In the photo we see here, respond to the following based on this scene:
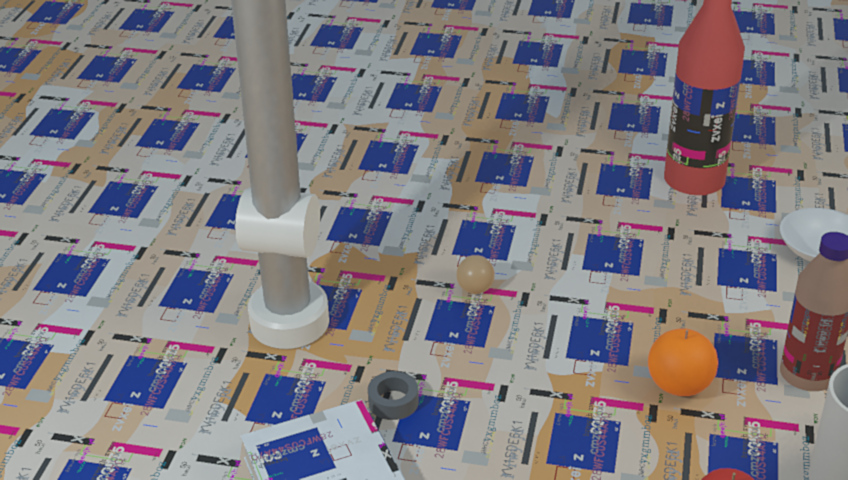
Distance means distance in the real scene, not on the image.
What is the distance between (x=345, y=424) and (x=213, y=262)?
34.1cm

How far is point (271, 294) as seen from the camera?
4.394ft

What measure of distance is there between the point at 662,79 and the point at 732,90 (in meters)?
0.310

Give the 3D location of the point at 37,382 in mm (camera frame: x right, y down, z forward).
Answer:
(-401, 148, 1329)

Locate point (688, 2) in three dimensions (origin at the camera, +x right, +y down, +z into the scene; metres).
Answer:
(0.409, -0.367, 1.979)

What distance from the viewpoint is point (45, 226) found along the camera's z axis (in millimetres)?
1546

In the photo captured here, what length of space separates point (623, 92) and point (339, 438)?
0.767 metres

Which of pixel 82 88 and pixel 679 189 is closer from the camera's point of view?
pixel 679 189

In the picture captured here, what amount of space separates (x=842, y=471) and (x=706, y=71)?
51.4 centimetres

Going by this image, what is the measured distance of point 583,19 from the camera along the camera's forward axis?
1942 mm

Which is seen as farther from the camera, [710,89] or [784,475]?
[710,89]

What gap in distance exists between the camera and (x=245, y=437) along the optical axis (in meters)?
1.217

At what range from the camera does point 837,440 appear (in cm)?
113.8

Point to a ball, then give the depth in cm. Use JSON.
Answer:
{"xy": [475, 274], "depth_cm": 140.1}

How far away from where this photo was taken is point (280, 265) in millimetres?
1312

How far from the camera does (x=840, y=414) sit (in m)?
1.122

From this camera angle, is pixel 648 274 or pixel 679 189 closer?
pixel 648 274

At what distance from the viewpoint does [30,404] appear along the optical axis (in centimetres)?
130.3

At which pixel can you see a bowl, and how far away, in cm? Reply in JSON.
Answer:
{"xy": [810, 229], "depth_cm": 149.9}
